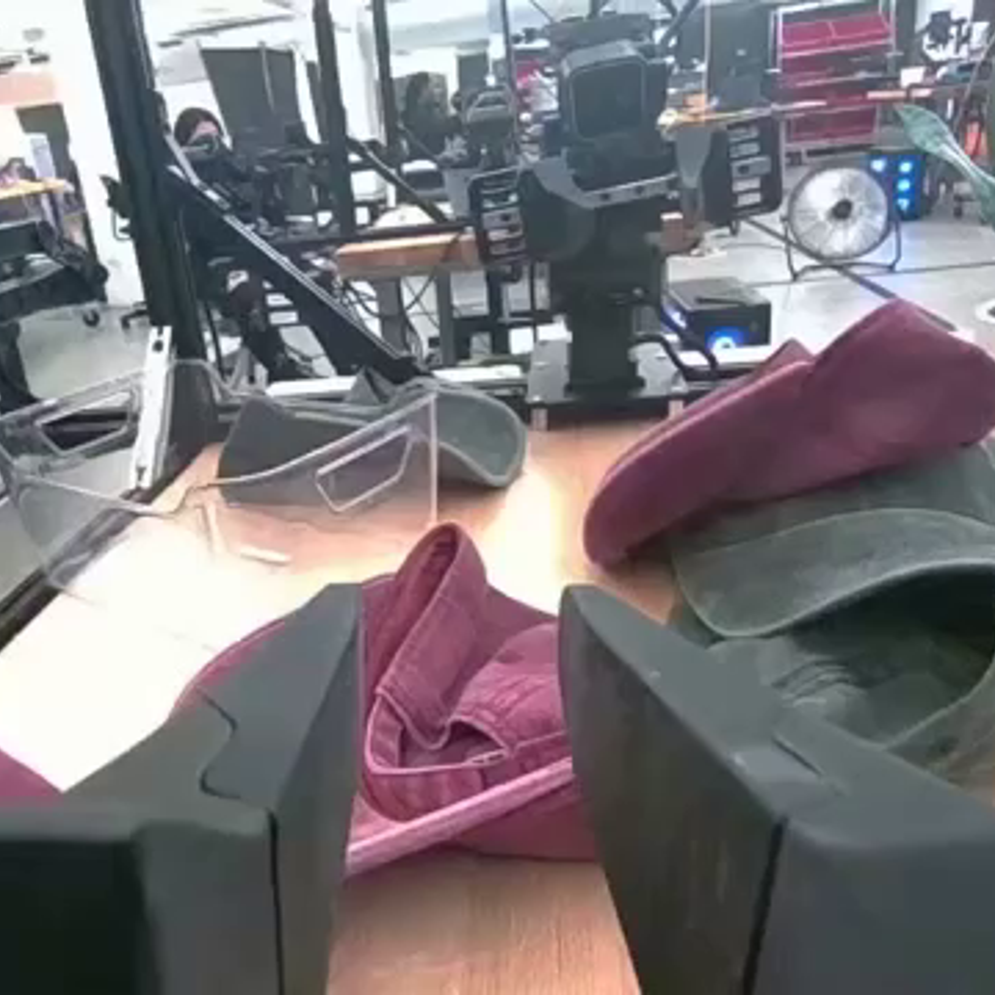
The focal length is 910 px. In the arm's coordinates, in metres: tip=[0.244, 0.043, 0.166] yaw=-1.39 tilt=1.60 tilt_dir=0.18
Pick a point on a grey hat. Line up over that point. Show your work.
Grey hat: pixel (916, 603)
Going straight down, the gripper lands: below the picture
Offset right in the picture ≈ 0.201 m
Offset up in the picture ≈ 0.242 m
Picture right, in the arm's axes = (cos(yaw), sin(yaw)) = (cos(-1.39), sin(-1.39)) = (0.180, -0.984)
Picture up, in the arm's axes = (-sin(yaw), cos(yaw)) = (0.984, 0.180)
Move = offset right × picture right + offset up × picture up = 0.201 × (0.180, -0.984) + 0.242 × (0.984, 0.180) = (0.274, -0.154) m
New position = tip + move = (0.244, 0.043) + (0.274, -0.154) = (0.518, -0.111) m
Length of the move = √(0.274² + (-0.154)²) = 0.314 m
Already lined up (within 0.02 m)? 0.314 ≥ 0.02, so no
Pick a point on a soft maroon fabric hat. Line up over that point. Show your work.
Soft maroon fabric hat: pixel (487, 667)
Going straight down, the gripper lands: below the picture
Offset right in the picture ≈ 0.022 m
Offset up in the picture ≈ 0.246 m
Picture right, in the arm's axes = (cos(yaw), sin(yaw)) = (cos(-1.39), sin(-1.39)) = (0.180, -0.984)
Picture up, in the arm's axes = (-sin(yaw), cos(yaw)) = (0.984, 0.180)
Move = offset right × picture right + offset up × picture up = 0.022 × (0.180, -0.984) + 0.246 × (0.984, 0.180) = (0.246, 0.023) m
New position = tip + move = (0.244, 0.043) + (0.246, 0.023) = (0.490, 0.066) m
Length of the move = √(0.246² + 0.023²) = 0.247 m
Already lined up (within 0.02 m)? 0.247 ≥ 0.02, so no
